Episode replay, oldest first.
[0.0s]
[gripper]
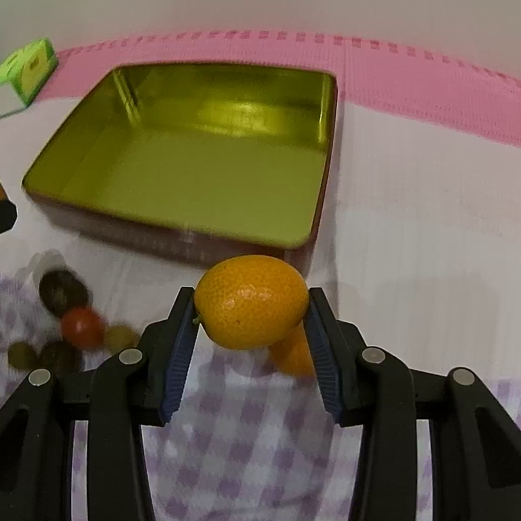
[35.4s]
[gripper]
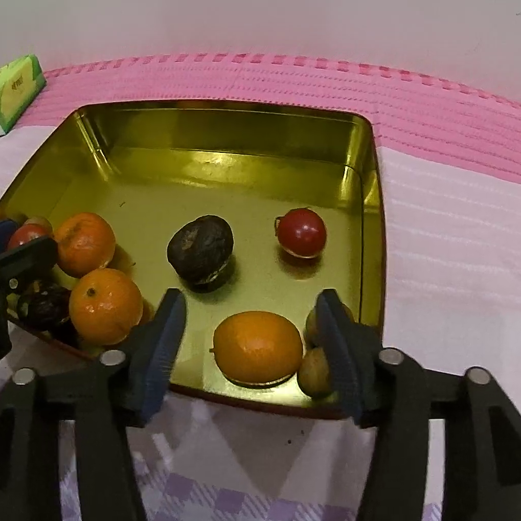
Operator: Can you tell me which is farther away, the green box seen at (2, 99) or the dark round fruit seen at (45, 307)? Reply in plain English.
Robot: The green box is farther.
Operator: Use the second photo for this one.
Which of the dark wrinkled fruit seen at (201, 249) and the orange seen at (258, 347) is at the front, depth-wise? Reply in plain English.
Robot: the orange
